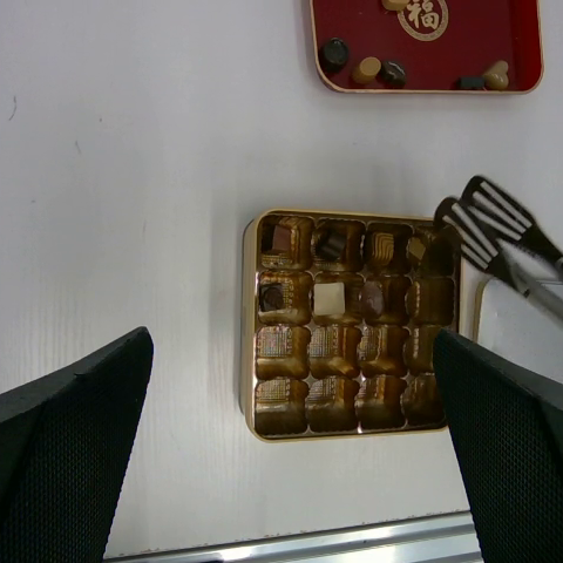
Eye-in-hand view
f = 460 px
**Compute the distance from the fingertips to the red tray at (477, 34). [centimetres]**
It's 44.3 cm.

